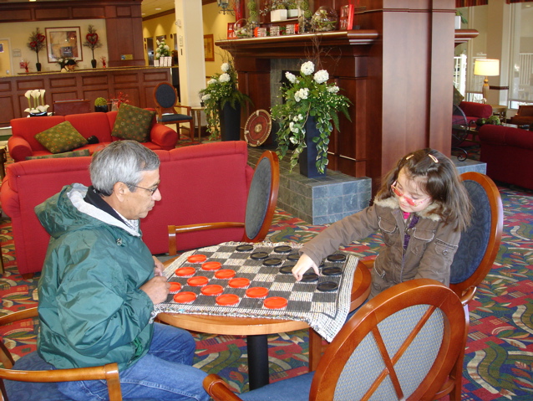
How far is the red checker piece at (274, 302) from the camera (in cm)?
178.5
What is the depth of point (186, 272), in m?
2.11
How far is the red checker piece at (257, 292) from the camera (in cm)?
187.4
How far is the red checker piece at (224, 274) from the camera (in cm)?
206.1
